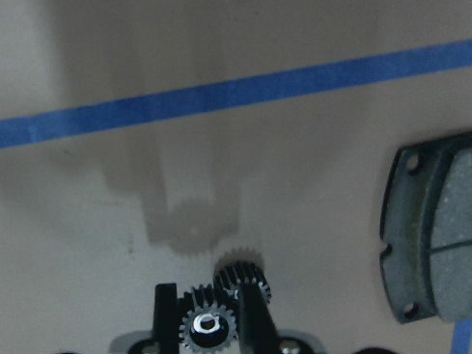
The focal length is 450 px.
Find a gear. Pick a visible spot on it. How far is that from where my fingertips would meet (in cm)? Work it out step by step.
Where the fingertips would meet: at (207, 311), depth ≈ 16.0 cm
Gear: at (207, 330), depth ≈ 16.8 cm
Forward = object depth - fingertip depth = 16.8 - 16.0 = 0.8 cm
Right of the fingertips ≈ 0.1 cm
Down from the fingertips ≈ 1.0 cm
Straight-line distance = √(forward² + right² + down²) = √(0.8² + 0.1² + 1.0²) = 1.3 cm
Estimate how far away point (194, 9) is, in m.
0.142
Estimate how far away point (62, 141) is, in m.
0.154
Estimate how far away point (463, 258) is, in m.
0.184
